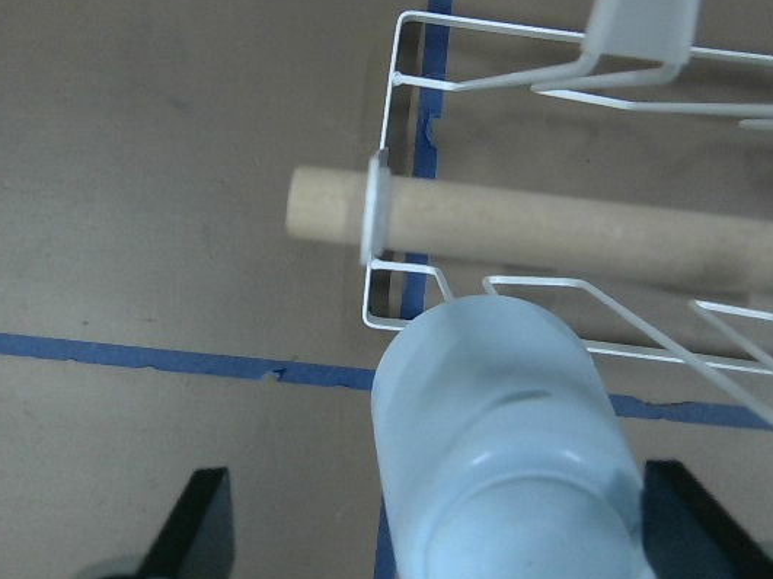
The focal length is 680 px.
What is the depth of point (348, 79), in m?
0.290
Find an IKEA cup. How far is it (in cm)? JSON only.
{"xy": [497, 440], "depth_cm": 14.7}
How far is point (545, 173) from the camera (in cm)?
29.2
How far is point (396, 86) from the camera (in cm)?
28.9
